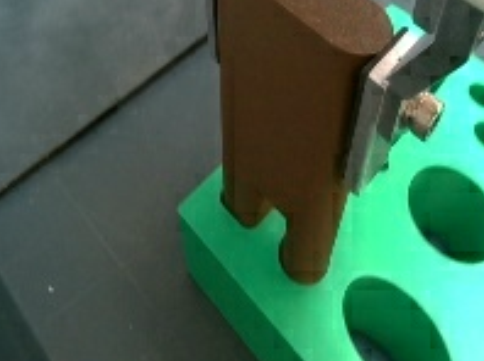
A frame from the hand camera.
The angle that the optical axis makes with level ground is 50°.
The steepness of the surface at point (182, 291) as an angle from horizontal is 0°.
